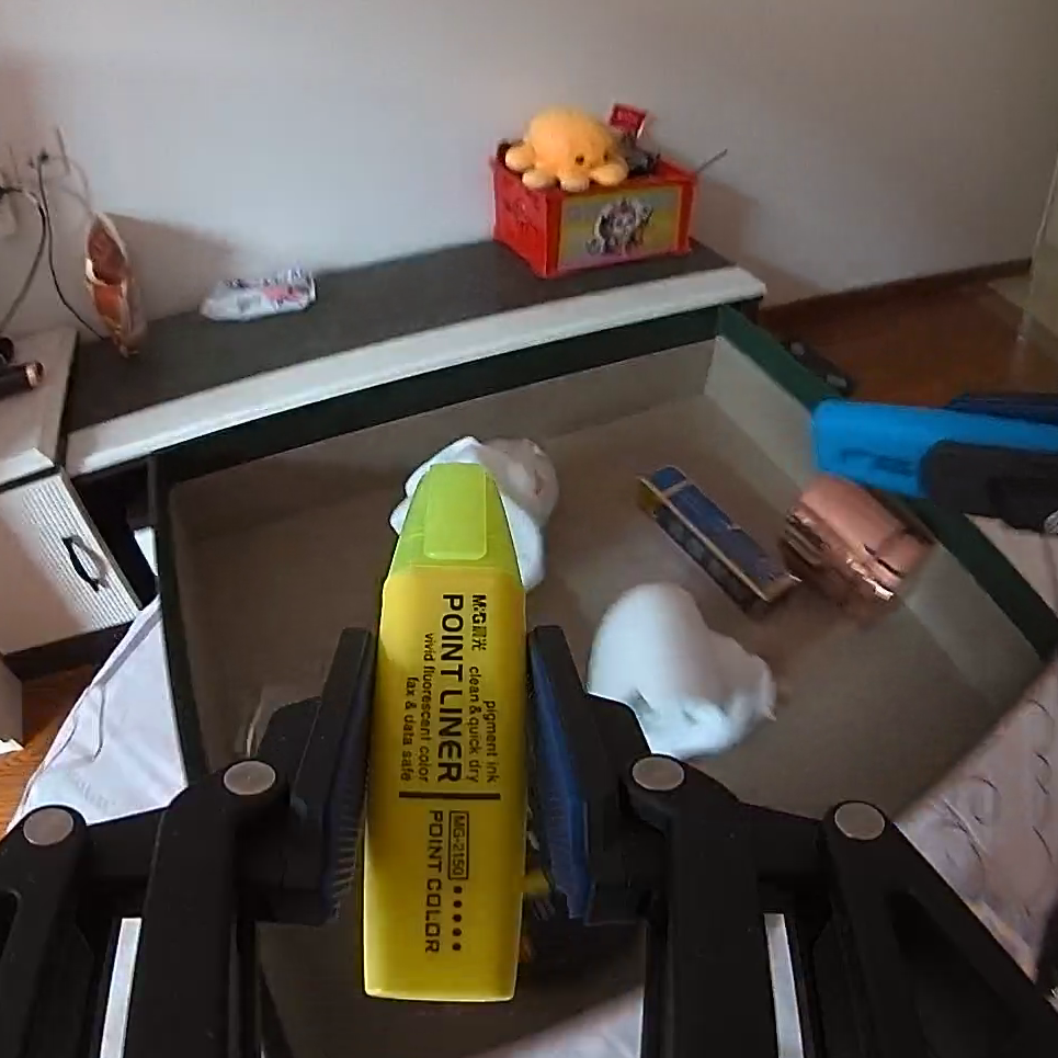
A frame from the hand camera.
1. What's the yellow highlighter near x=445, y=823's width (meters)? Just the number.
0.024
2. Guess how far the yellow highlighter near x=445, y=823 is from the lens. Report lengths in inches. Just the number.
3.5
